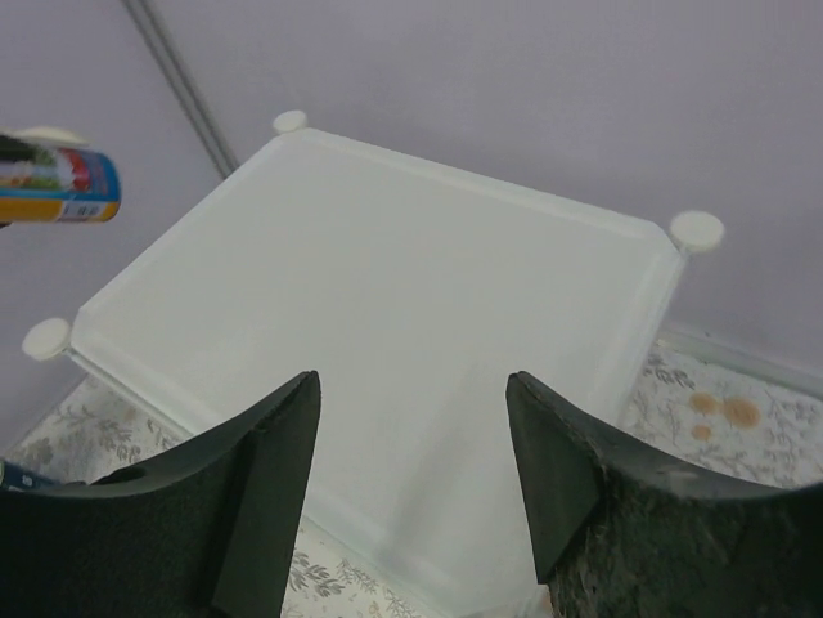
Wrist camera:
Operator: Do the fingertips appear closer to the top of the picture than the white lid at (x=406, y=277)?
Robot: No.
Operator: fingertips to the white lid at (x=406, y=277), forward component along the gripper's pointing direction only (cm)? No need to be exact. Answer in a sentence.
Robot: In the gripper's forward direction, the gap from the tips to the white lid at (x=406, y=277) measures 18 cm.
